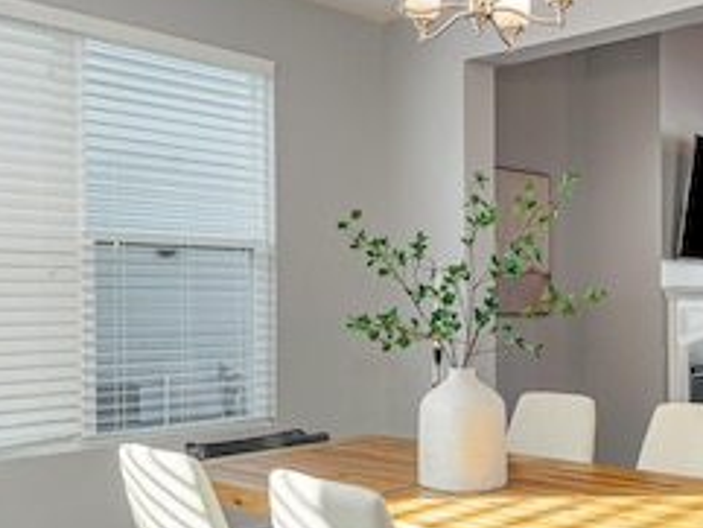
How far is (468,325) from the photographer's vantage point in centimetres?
480

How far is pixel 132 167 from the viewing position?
4232mm

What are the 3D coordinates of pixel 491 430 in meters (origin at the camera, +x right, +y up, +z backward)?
(0.37, -0.43, -2.36)

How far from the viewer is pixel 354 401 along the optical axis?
4.84 meters

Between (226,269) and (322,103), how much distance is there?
99 centimetres

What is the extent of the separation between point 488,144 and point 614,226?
1.35 m

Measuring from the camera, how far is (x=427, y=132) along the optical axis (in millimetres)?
4824

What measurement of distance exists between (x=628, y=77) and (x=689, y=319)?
157 centimetres

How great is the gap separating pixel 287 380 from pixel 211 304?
1.70 ft

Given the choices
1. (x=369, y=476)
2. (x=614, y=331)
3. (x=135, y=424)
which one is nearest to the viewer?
(x=369, y=476)

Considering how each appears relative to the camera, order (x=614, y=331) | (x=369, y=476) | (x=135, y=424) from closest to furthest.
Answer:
(x=369, y=476) < (x=135, y=424) < (x=614, y=331)

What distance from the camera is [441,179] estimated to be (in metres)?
4.72

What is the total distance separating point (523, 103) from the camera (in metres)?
5.66

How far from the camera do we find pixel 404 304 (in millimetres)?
4870

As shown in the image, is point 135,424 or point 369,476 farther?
point 135,424

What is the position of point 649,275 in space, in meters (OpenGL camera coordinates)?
(1.81, -0.07, -5.39)

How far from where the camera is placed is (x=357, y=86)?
4966mm

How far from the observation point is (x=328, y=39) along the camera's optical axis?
486 centimetres

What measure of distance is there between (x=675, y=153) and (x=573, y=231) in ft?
2.71

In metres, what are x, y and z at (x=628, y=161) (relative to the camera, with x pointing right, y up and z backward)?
(1.72, 0.64, -5.54)

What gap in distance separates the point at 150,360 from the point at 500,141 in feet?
8.01
